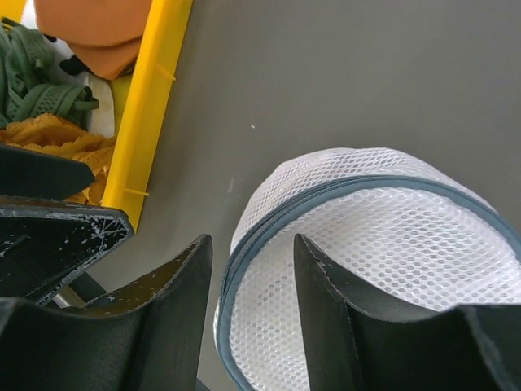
The gap from the gripper tips to the yellow plastic tray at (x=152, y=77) is around 21.8 centimetres.
Distance from the claw tips to the laundry bag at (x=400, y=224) is estimated at 6.8 centimetres.
